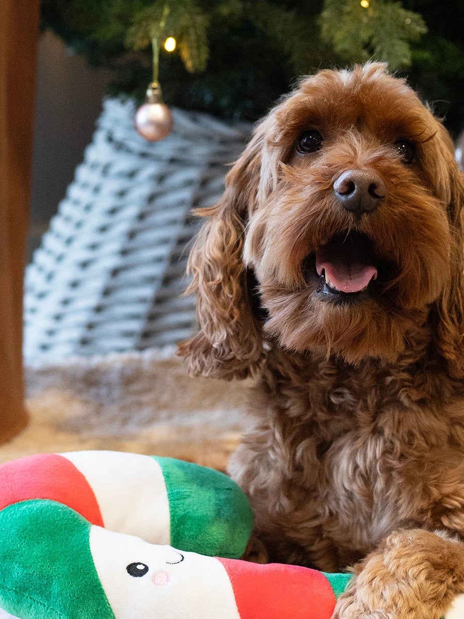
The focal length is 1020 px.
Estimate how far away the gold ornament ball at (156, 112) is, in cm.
249.2
